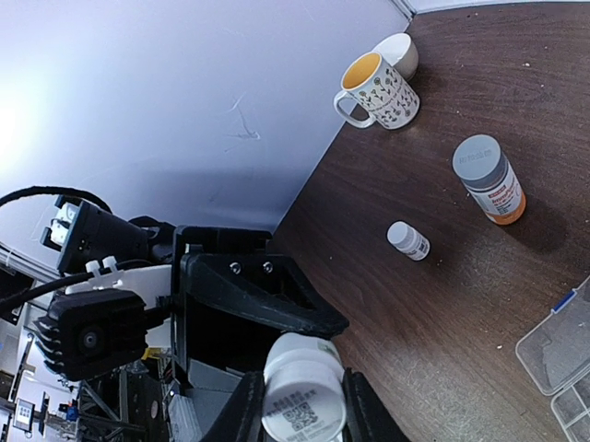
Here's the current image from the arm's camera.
Say which is nearer to the lens: the point at <333, 367> or the point at <83, 140>.
1. the point at <83, 140>
2. the point at <333, 367>
2
Is the point at <60, 423> more distant from the camera than 800 millimetres?
1. Yes
2. No
1
What's the range from the camera to the point at <491, 168>?
1. 155 millimetres
2. 371 millimetres
3. 240 millimetres
3
How distant is the point at <386, 159> from the point at <57, 132>?
1. 635 millimetres
2. 410 millimetres
3. 1524 millimetres
4. 984 millimetres
1
Okay, the point at <243, 155> versus the point at <386, 159>: which one's closer to the camera?
1. the point at <386, 159>
2. the point at <243, 155>
1
I'd like the distance from the camera to the point at <57, 132>.
1. 477 millimetres
2. 312 millimetres
3. 1116 millimetres
4. 730 millimetres
1
distance from the point at <333, 367> to the point at <491, 168>?
1. 169 millimetres
2. 238 millimetres
2
